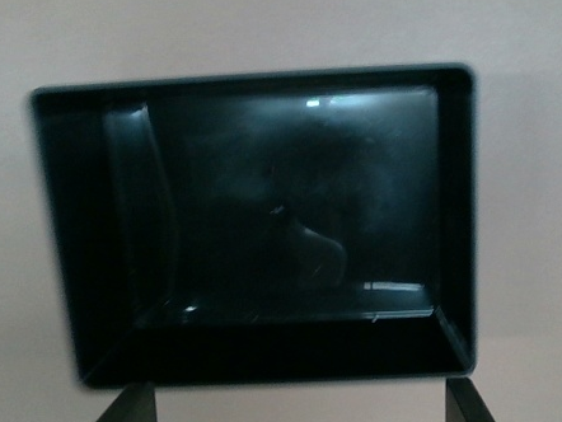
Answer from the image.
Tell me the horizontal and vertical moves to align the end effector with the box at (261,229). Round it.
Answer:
Getting the TCP in line with the box at (261,229) takes 6cm left and 0cm up.
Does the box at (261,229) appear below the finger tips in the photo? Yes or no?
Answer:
No.
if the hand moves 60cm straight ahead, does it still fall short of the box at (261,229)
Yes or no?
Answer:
No.
